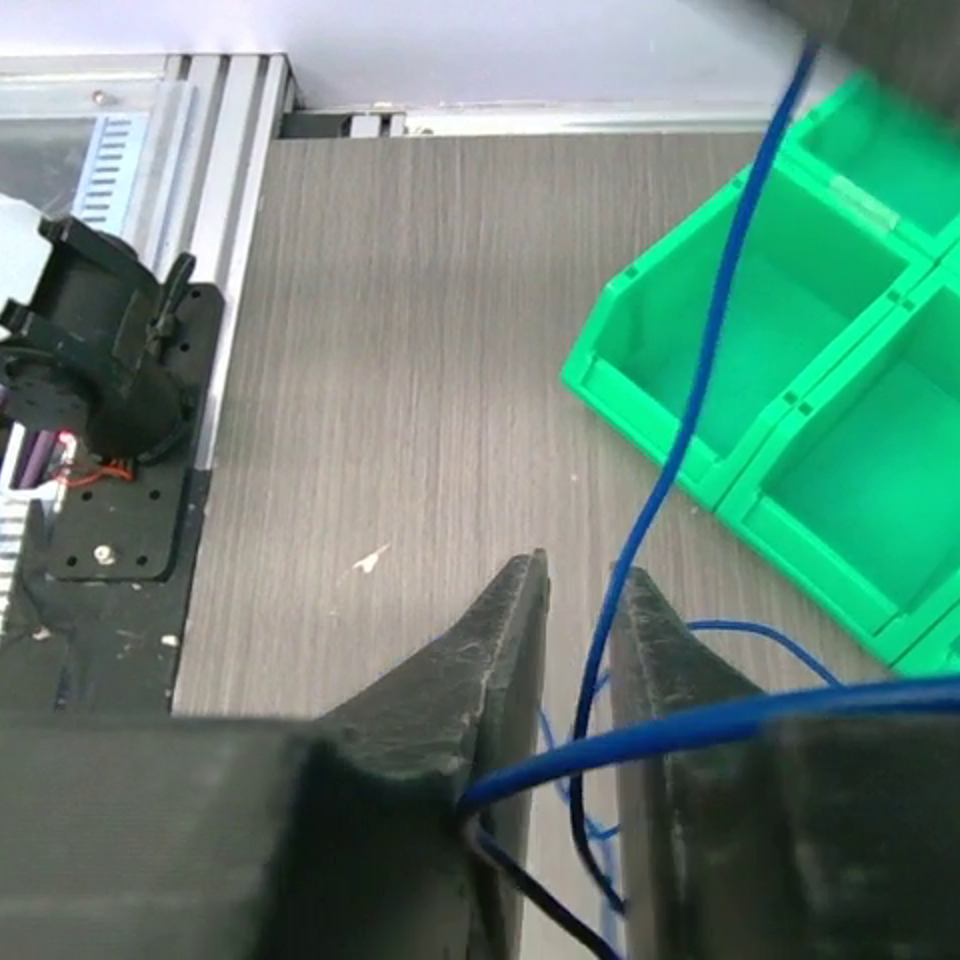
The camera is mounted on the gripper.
Which way must you shift to be aligned with the green compartment tray near (x=913, y=461): left or right?
right
how far ahead along the gripper direction is the green compartment tray near (x=913, y=461)
Give it in inches. Digits only.
10.0
